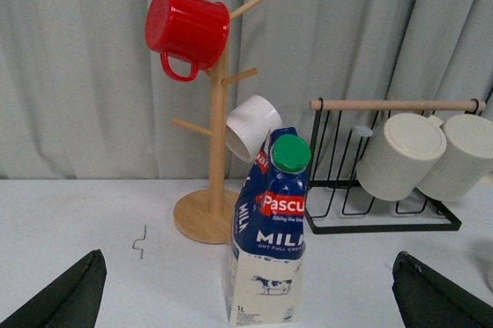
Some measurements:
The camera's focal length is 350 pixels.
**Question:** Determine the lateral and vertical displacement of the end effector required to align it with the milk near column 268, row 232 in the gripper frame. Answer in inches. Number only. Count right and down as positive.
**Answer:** 1.5, 4.3

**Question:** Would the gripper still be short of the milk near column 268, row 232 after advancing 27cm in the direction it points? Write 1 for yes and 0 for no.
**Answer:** 0

